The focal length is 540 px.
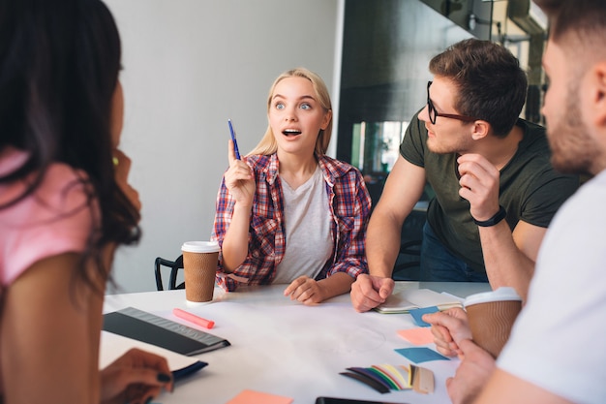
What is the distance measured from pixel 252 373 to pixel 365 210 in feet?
4.00

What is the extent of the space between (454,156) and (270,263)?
0.85 metres

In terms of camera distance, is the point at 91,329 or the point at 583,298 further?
the point at 91,329

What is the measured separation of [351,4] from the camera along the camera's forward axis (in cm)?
436

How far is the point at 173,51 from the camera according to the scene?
10.6 ft

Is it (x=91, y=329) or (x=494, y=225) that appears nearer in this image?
(x=91, y=329)

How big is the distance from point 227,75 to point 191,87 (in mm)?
319

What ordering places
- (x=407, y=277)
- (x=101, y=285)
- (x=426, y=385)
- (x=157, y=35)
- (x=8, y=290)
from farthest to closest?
(x=407, y=277) → (x=157, y=35) → (x=426, y=385) → (x=101, y=285) → (x=8, y=290)

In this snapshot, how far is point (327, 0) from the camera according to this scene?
427 cm

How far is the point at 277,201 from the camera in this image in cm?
206

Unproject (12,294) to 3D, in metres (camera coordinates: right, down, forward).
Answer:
(-0.30, 0.10, 0.56)

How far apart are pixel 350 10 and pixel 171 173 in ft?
6.93

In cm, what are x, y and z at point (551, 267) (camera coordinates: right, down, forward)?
(29, 8, 64)

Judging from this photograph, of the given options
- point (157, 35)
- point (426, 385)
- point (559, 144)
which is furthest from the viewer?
point (157, 35)

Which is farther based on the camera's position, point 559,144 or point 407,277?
point 407,277

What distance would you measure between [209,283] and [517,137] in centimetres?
126

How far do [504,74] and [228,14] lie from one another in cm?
214

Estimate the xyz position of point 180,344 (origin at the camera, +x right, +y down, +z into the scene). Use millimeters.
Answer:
(-265, 307, 1161)

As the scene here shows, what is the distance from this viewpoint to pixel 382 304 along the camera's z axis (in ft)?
5.19

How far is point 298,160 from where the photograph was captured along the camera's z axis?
2.18 metres

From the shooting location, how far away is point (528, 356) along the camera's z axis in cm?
63

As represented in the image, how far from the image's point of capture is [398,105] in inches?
162

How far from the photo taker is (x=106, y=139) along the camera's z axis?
687 mm
